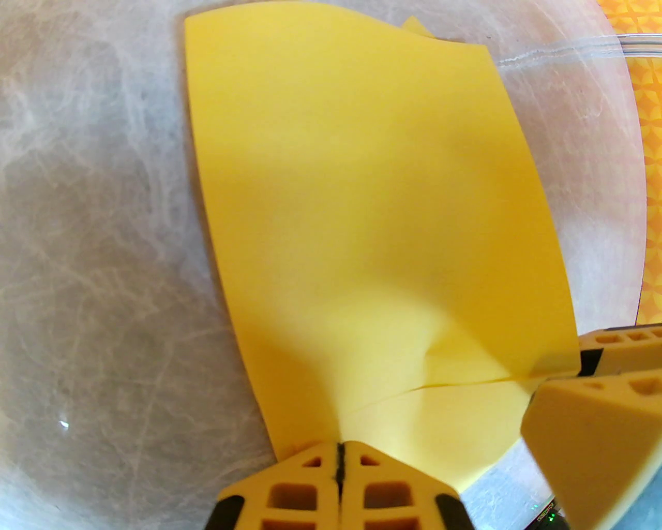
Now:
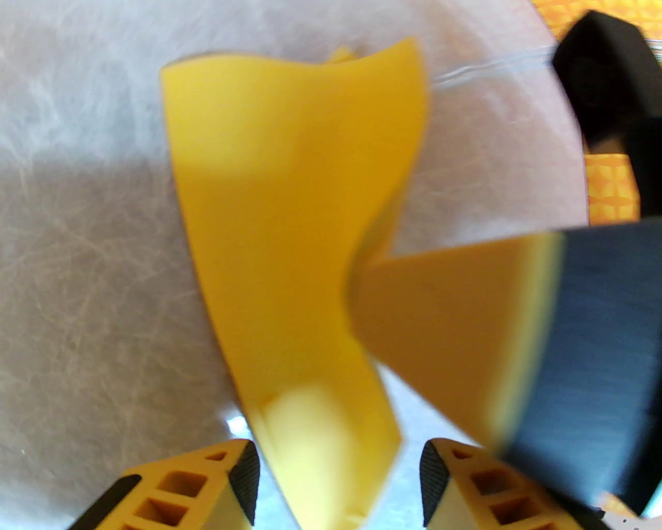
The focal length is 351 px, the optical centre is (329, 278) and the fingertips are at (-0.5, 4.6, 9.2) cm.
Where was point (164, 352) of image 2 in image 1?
[173, 400]
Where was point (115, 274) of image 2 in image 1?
[108, 311]
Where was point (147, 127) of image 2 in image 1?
[141, 121]
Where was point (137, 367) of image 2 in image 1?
[142, 416]
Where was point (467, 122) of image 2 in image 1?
[542, 114]
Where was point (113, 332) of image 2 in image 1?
[110, 377]
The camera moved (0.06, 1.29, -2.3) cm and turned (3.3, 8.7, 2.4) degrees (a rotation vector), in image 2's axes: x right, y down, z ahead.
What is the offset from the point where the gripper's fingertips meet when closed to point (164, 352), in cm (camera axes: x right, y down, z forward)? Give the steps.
In image 1: (173, 400)
Lens distortion: too large to triangulate
Depth by eye ≈ 8.4 cm
Right of the camera ≈ -4.4 cm
Down from the camera ≈ 2.0 cm
From the fingertips = (right, down, depth) − fingertips = (-4.4, 2.0, 8.4) − (-0.5, 4.6, 9.2) = (-3.9, -2.6, -0.8) cm
Between the fingers? no
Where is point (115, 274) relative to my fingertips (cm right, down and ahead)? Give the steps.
In image 1: (108, 311)
Lens distortion: small
Without the rotation = (108, 311) rotated by (-3.3, -8.7, -2.4) degrees = (25, 348)
Shift in x = 25 − 115 = -90 px
Pixels from centre = 25 − 329 = -304 px
Depth = (focal length × move right − pixels from centre × move ahead) / shift = (351 × 0.06 − (-304) × (-2.3)) / (-90) = (21.06 − 699.2) / (-90) = -678.14 / (-90) = 7.5 cm
Right of the camera ≈ -5.4 cm
Down from the camera ≈ -0.1 cm
From the fingertips = (right, down, depth) − fingertips = (-5.4, -0.1, 7.5) − (-0.5, 4.6, 9.2) = (-4.9, -4.7, -1.7) cm
Between the fingers? no
